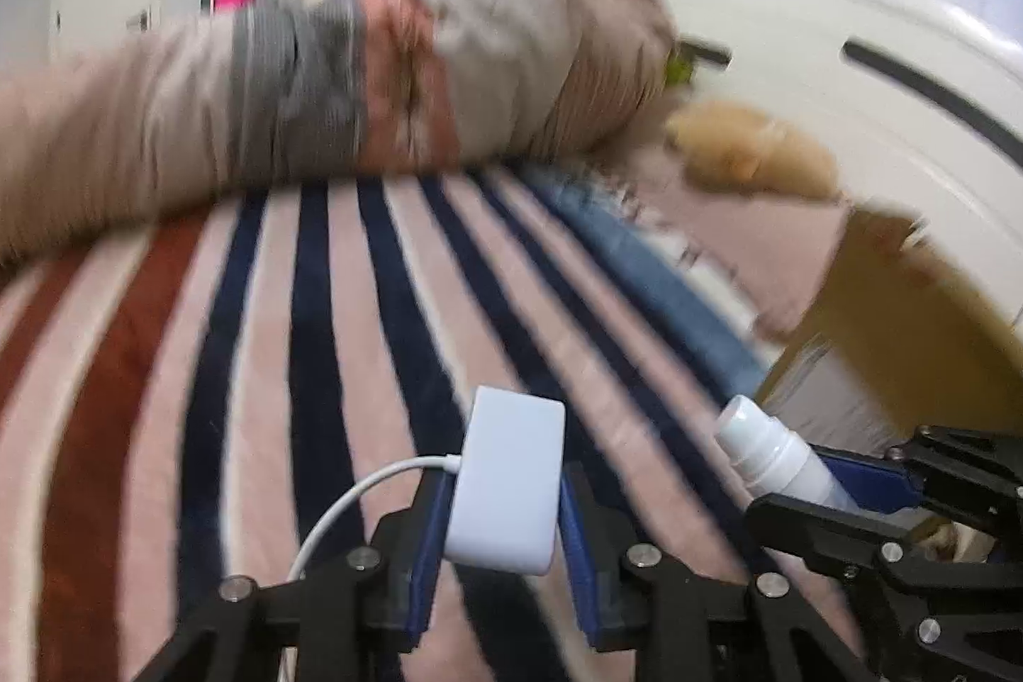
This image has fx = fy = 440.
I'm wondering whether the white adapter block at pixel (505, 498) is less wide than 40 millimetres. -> yes
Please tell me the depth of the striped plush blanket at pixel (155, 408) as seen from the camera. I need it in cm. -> Maybe 20.4 centimetres.
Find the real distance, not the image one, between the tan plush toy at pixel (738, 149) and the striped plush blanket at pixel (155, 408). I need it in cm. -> 60.1 centimetres
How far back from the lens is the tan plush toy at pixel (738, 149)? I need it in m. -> Somewhere near 0.411 metres.
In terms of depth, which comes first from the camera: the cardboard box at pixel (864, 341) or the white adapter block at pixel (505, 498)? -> Closer: the white adapter block
